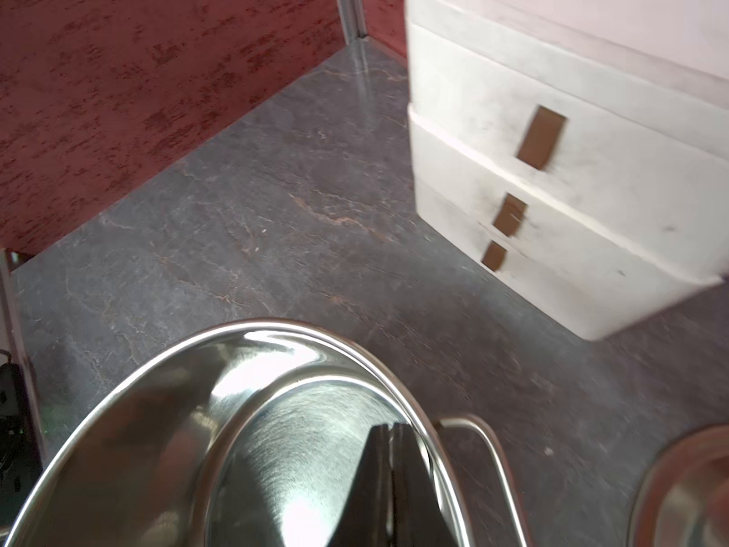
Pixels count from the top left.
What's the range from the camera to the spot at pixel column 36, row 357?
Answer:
44.4cm
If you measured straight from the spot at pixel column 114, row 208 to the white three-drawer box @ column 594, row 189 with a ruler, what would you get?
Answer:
66.0cm
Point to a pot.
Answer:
column 145, row 379
